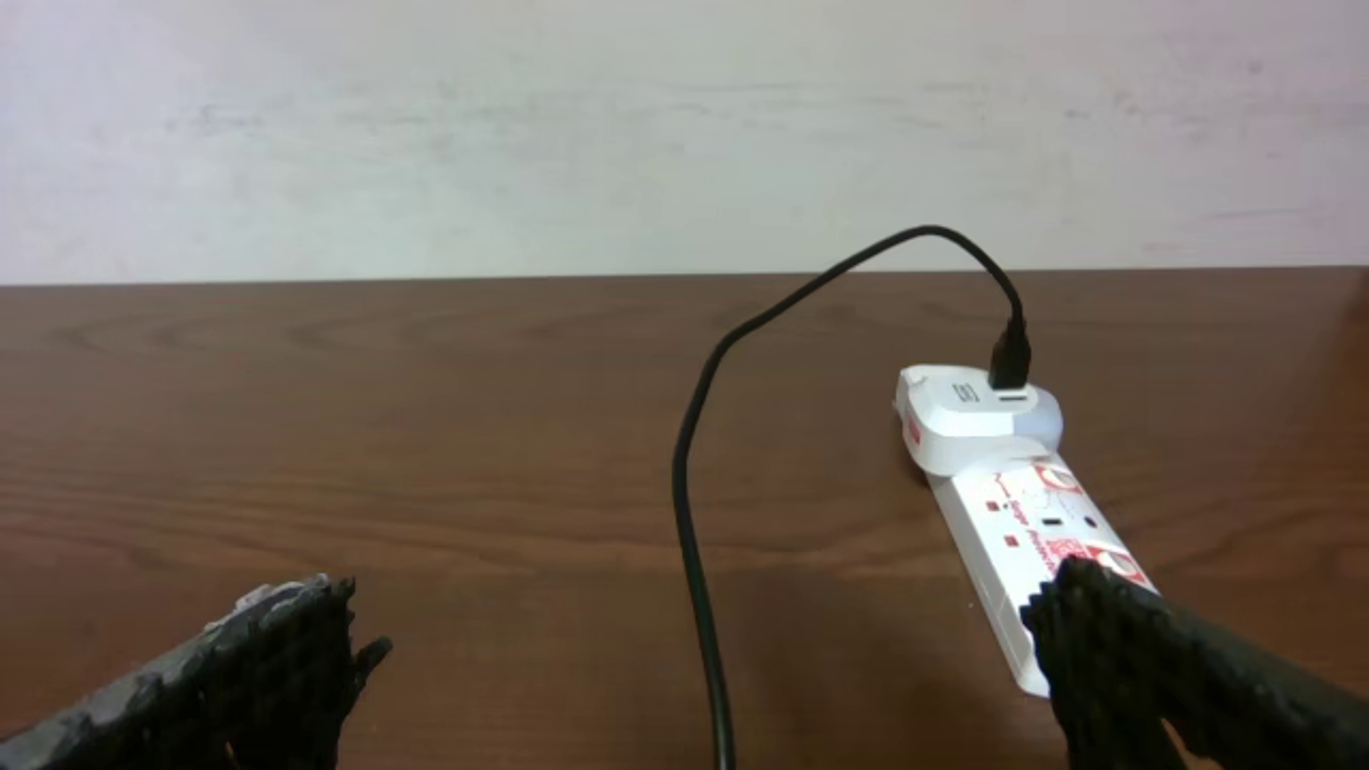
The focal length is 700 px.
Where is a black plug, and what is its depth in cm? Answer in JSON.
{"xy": [1010, 364], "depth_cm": 33.4}
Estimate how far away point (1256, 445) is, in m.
0.383
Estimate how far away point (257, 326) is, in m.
0.566
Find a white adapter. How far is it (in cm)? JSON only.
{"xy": [980, 430], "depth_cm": 32.8}
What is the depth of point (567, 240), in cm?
61.3
